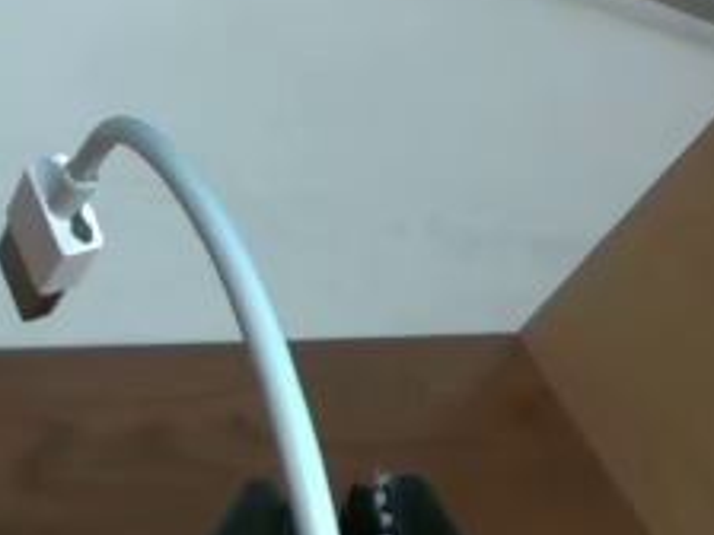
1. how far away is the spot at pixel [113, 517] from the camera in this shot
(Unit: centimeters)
65cm
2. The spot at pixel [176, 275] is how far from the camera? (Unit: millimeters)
715mm
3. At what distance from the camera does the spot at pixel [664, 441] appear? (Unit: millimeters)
948mm
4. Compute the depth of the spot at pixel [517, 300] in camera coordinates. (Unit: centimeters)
101cm
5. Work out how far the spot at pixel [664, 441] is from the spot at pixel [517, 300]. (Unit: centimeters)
18cm
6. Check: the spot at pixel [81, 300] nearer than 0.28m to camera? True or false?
False
